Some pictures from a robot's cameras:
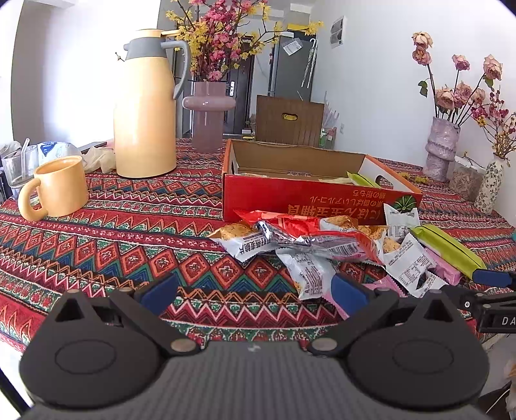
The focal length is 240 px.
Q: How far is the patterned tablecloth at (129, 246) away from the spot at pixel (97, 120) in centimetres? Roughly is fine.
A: 306 cm
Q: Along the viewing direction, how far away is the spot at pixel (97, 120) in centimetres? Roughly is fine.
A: 239 cm
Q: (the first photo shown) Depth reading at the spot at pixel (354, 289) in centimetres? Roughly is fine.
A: 11 cm
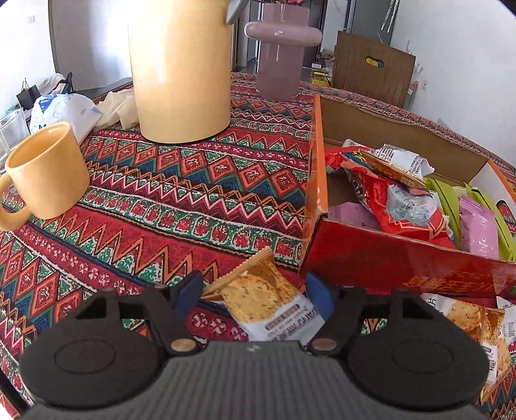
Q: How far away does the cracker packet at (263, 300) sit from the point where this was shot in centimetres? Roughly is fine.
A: 13 cm
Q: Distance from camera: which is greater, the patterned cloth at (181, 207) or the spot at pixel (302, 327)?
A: the patterned cloth at (181, 207)
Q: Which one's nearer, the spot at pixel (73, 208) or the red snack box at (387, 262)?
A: the red snack box at (387, 262)
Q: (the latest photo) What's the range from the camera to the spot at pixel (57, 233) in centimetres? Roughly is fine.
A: 19 cm
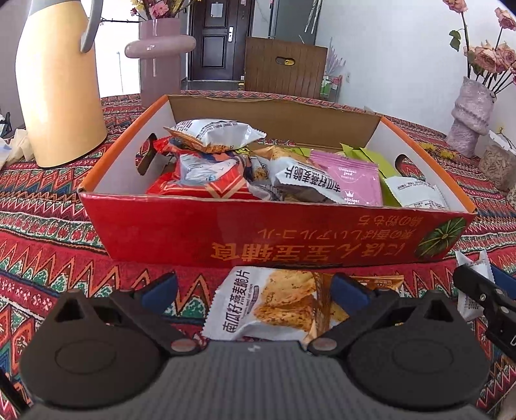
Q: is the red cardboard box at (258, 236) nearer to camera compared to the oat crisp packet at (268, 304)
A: no
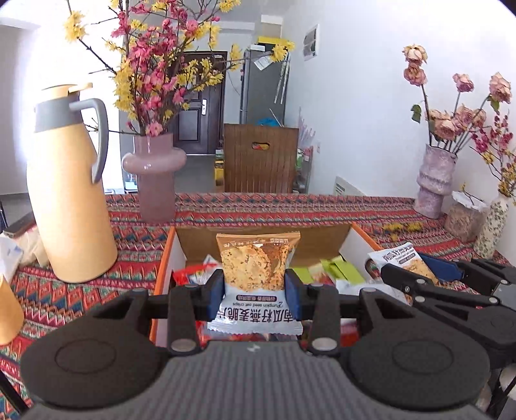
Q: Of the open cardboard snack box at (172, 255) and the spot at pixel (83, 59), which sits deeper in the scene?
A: the spot at pixel (83, 59)
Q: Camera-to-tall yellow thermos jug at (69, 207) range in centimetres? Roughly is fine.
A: 27 cm
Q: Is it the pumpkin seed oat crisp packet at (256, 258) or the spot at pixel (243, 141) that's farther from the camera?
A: the spot at pixel (243, 141)
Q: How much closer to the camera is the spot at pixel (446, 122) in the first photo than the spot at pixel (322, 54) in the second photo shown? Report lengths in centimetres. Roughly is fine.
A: 269 cm
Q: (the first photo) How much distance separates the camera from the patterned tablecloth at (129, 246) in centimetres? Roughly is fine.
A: 26 cm
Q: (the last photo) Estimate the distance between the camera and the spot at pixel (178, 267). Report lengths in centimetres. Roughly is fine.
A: 35 cm
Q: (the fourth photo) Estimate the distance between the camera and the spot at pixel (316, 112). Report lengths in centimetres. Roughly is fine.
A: 195 cm
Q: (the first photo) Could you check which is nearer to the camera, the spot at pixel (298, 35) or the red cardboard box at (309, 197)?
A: the red cardboard box at (309, 197)
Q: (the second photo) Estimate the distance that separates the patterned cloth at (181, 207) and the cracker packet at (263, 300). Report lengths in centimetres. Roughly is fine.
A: 13 cm
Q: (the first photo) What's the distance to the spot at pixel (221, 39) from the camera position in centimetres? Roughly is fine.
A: 44 cm
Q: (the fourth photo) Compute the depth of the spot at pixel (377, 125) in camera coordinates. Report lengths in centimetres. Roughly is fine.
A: 115 cm
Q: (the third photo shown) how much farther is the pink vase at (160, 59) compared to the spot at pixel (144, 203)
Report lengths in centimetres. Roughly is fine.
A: 24 cm
